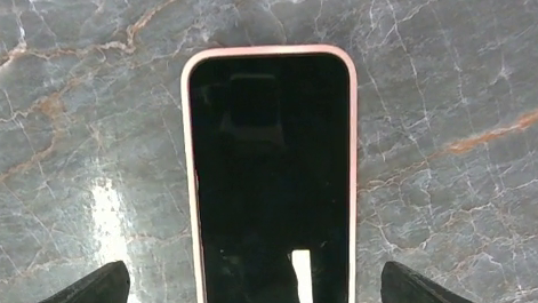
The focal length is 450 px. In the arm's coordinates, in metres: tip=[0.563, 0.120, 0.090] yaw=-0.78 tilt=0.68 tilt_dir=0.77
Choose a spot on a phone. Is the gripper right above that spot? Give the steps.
Phone: pixel (267, 110)
Spot straight below the gripper: (252, 229)
Error right in the image ≈ 0.007 m
Error up in the image ≈ 0.054 m
Image right, in the arm's axes = (cos(yaw), sin(yaw)) = (cos(-0.78), sin(-0.78)) = (0.711, -0.703)
Image up, in the arm's axes = (-sin(yaw), cos(yaw)) = (0.703, 0.711)
Move = error right × image right + error up × image up = 0.007 × (0.711, -0.703) + 0.054 × (0.703, 0.711) = (0.043, 0.033) m
Target = tip + move = (0.563, 0.120) + (0.043, 0.033) = (0.606, 0.153) m
Length of the move = √(0.043² + 0.033²) = 0.054 m
Lined up (within 0.02 m)? 0.054 ≥ 0.02, so no
